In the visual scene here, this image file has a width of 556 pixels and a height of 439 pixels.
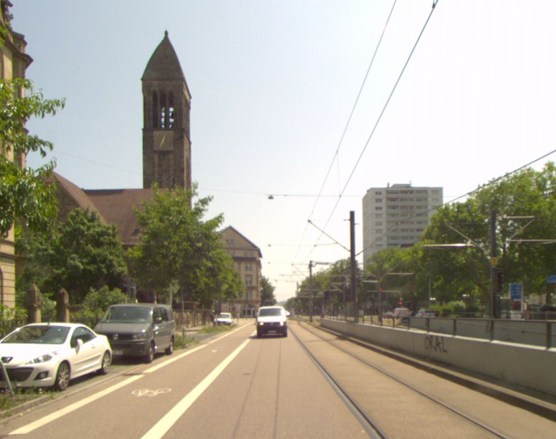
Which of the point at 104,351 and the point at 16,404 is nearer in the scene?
the point at 16,404

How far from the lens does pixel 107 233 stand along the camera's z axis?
4697 centimetres

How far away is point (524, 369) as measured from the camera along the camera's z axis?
7641mm

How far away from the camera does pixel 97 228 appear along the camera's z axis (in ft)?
150

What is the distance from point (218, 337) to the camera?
30.2 metres

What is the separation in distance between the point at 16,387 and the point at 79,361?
1650 millimetres

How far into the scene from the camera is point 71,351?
10.0 m

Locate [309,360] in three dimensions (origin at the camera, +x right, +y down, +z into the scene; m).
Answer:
(1.03, 4.74, 15.16)

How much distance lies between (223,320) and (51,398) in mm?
36082

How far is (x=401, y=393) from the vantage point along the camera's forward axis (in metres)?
8.85

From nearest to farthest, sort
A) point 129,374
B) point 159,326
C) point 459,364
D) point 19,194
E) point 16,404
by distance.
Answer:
point 19,194
point 16,404
point 459,364
point 129,374
point 159,326

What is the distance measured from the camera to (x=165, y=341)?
16308 mm

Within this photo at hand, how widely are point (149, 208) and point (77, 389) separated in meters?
13.5

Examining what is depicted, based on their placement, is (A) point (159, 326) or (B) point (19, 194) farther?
(A) point (159, 326)

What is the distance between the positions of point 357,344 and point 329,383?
10468 millimetres

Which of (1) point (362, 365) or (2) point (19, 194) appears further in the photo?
(1) point (362, 365)

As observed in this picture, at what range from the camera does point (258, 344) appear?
2308 centimetres

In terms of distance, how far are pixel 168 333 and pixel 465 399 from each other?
11630 millimetres

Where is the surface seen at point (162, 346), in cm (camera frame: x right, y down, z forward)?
(-412, 446, 1591)

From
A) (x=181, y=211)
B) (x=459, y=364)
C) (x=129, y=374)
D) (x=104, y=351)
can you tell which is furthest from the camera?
(x=181, y=211)

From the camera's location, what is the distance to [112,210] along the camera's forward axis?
7034 cm

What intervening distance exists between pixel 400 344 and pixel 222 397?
8.47 metres

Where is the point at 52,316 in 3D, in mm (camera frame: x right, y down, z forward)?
(-9486, 4074, 19058)
